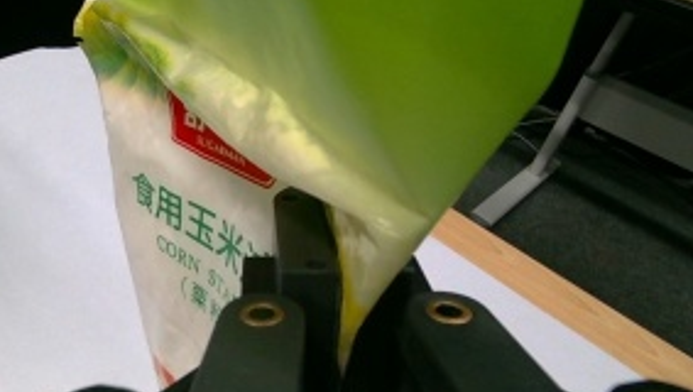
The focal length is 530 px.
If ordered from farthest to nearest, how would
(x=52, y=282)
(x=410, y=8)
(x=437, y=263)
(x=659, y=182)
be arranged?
(x=659, y=182) > (x=437, y=263) > (x=52, y=282) > (x=410, y=8)

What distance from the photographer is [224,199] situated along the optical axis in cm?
11.5

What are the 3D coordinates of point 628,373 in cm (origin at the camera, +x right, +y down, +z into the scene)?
(20.8, 13.3, 42.9)

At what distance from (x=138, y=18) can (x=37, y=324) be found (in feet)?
0.992

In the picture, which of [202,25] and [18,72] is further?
[18,72]

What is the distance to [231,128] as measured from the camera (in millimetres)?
89

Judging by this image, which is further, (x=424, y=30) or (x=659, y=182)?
(x=659, y=182)

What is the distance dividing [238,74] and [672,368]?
494 millimetres

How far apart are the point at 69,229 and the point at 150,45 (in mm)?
349

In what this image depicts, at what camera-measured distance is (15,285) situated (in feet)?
1.131

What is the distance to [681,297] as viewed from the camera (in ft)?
5.130

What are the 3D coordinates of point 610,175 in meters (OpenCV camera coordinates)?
(0.894, -0.072, 1.952)

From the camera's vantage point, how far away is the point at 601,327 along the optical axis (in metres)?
0.481

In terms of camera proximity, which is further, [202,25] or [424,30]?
[202,25]

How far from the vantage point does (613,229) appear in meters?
1.721

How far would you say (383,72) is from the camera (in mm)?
72

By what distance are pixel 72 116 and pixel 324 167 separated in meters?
0.496

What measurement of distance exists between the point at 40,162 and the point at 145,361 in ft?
0.729

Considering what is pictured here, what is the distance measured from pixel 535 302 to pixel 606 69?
129.2cm

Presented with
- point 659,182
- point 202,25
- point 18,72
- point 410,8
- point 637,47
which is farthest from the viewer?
point 659,182

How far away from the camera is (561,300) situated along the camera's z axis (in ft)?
1.613

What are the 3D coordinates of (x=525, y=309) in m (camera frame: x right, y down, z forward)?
(0.141, 0.092, 0.452)

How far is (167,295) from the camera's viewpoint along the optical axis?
0.508 feet
